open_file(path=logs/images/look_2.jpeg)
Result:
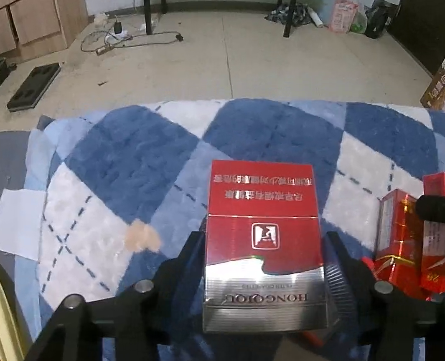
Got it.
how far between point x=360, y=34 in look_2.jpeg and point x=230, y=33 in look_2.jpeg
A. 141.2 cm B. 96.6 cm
B.

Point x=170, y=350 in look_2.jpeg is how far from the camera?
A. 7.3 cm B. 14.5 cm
B.

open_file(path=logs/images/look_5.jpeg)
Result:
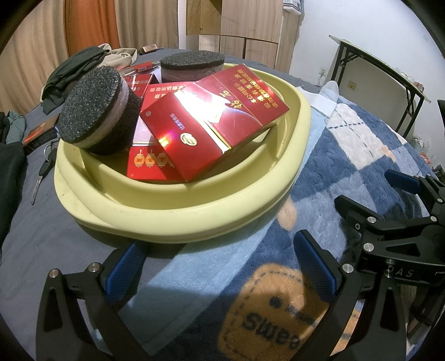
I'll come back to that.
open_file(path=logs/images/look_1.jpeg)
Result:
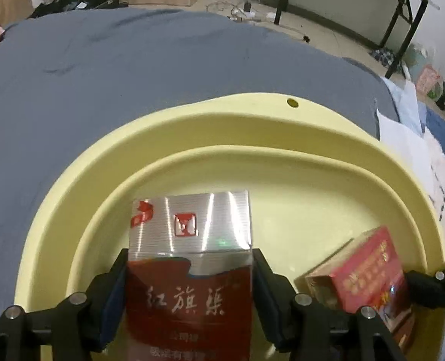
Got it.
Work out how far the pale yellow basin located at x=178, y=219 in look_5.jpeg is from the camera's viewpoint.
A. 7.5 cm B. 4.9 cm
A.

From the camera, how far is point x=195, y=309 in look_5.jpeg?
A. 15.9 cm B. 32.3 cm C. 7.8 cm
C.

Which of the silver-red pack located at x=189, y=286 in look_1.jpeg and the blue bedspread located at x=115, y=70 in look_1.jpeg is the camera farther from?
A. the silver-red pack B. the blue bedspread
B.

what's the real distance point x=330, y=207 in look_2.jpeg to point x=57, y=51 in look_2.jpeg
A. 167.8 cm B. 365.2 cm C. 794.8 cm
A.

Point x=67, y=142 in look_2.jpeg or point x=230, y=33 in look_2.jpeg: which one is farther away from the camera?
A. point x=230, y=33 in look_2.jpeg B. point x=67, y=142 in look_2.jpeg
A.

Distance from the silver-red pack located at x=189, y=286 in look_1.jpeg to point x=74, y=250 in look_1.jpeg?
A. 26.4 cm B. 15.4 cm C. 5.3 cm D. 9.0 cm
C.

